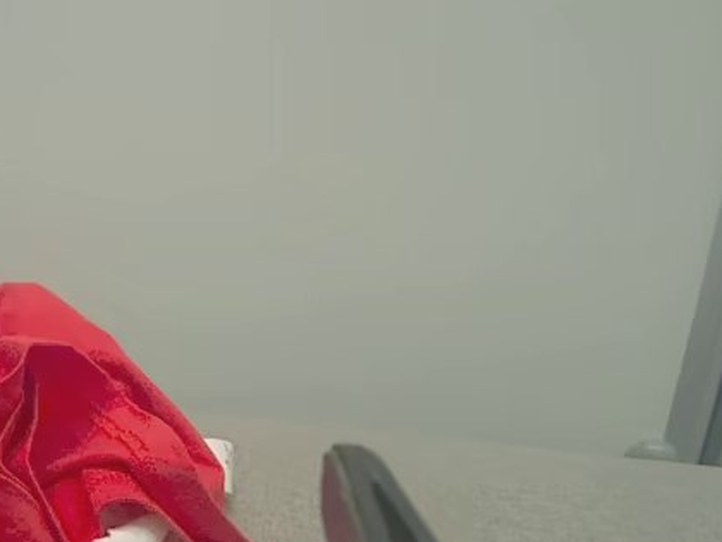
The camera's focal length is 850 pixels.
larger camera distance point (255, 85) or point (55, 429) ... Point (255, 85)
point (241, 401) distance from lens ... 78.8 cm
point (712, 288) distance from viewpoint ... 73.8 cm
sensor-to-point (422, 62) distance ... 70.3 cm
